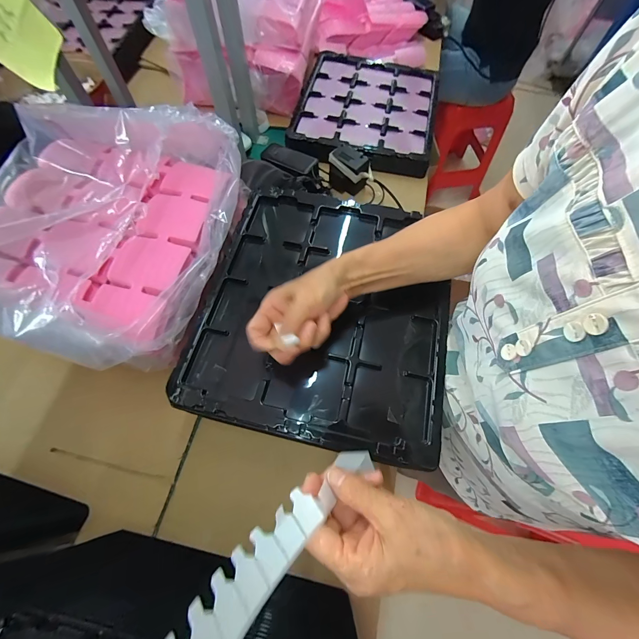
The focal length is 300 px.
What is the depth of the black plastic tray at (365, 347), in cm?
43.5
